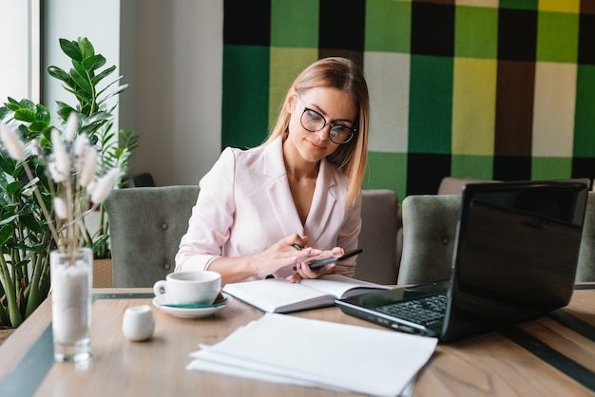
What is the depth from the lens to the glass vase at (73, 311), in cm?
84.4
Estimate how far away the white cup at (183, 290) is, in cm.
108.1
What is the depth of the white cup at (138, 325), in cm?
94.0
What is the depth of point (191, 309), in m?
1.065
